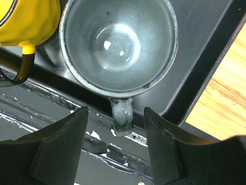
The metal base rail at (96,146) sits on which side of the fingers, left or right? Return JSON.
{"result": "left"}
I want to know how far the metal base rail at (96,146) is from the camera. Give it in centimeters. Return JSON.
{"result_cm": 20.7}
